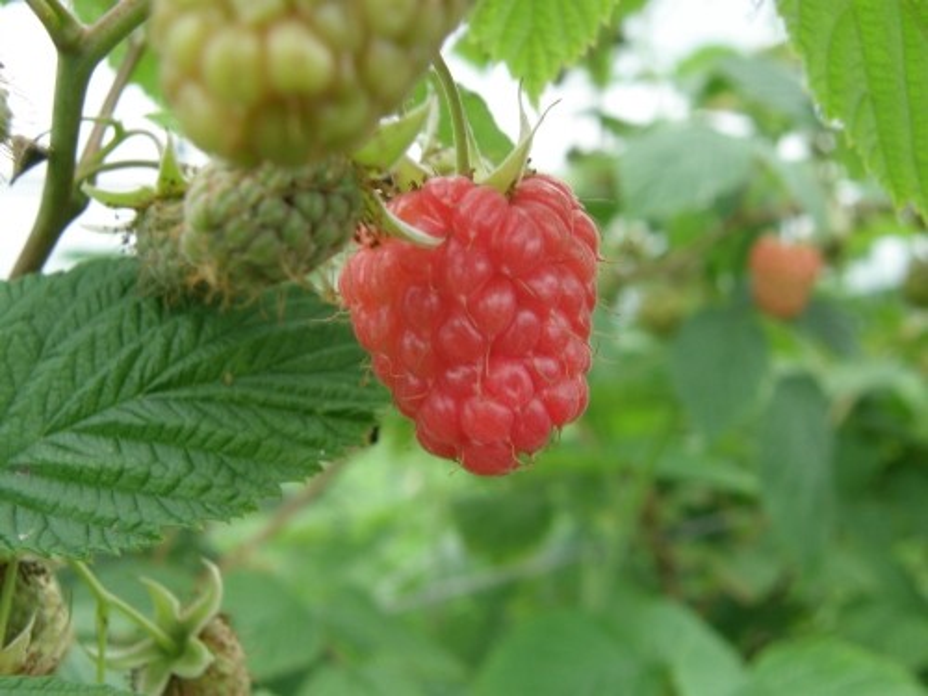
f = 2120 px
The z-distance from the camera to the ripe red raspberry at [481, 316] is 16.8 centimeters.
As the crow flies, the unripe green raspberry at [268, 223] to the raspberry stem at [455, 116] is 2.0 centimeters.
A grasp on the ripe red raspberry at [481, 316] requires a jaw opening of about 1.9 centimeters.
